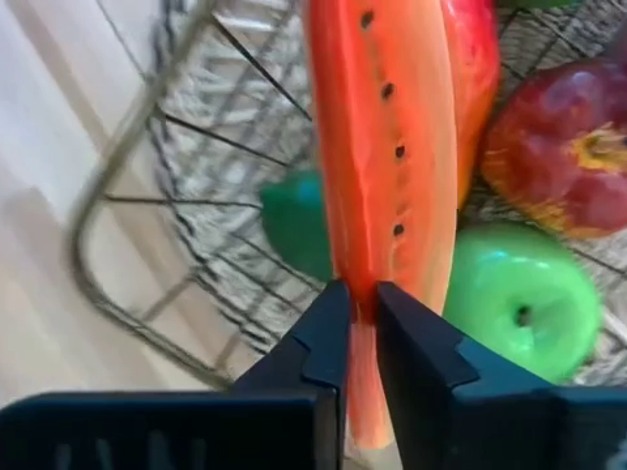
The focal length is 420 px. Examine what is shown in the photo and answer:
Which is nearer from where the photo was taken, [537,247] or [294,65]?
[537,247]

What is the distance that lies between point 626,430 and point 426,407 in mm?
37

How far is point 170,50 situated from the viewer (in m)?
0.229

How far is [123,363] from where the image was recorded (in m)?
0.270

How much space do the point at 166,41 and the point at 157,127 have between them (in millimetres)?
46

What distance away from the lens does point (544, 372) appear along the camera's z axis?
17.6 cm

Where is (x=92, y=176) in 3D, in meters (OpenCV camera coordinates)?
(-0.128, -0.034, 0.252)

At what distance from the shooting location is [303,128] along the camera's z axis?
235 millimetres

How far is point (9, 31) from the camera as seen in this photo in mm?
242

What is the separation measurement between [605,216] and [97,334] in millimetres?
279

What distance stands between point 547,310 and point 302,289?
12.9cm

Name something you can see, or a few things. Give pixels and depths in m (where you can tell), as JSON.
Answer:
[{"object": "red fruit", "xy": [581, 148], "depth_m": 0.158}, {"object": "long orange slice", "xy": [387, 156]}]

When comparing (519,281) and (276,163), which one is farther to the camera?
(276,163)

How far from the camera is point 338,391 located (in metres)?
0.060

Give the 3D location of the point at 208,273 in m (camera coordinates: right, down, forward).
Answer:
(-0.061, 0.022, 0.252)

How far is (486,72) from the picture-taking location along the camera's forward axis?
0.173 metres

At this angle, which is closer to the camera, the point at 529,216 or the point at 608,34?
the point at 529,216

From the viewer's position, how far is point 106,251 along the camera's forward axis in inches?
10.20
